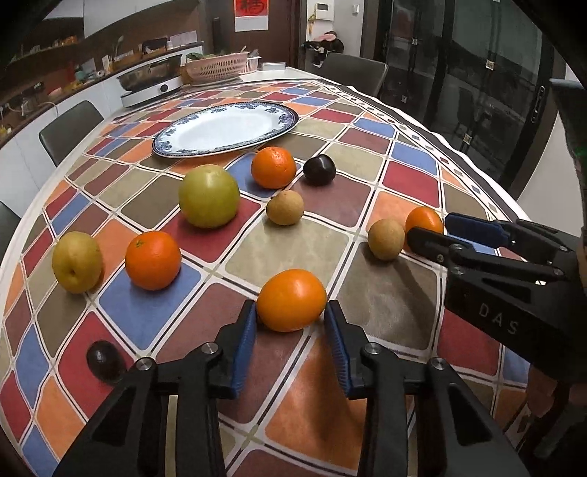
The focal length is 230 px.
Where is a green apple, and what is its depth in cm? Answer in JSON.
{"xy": [209, 196], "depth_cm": 14.5}
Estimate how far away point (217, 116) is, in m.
0.324
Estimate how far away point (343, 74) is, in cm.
61.1
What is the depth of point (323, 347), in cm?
11.4
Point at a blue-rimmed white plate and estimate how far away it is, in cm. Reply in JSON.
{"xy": [224, 128], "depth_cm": 28.8}
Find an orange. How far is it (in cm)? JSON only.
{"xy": [292, 299], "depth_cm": 10.5}
